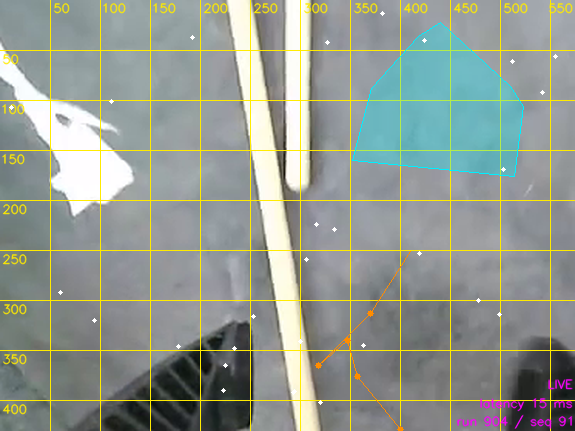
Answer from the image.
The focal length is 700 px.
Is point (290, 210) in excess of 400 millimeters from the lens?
Nope.

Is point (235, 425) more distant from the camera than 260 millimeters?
Nope.

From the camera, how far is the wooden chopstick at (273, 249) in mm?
About 166 millimeters.

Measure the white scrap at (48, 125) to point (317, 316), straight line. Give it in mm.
About 80 millimeters.

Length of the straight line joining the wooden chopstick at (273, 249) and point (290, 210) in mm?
About 11 millimeters.

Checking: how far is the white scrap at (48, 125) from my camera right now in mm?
About 170 millimeters.

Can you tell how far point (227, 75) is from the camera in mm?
About 165 millimeters.

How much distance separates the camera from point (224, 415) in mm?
About 115 millimeters.

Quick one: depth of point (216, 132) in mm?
About 167 millimeters.

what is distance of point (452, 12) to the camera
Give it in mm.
About 161 millimeters.

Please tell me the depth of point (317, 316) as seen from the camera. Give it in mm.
About 170 millimeters.

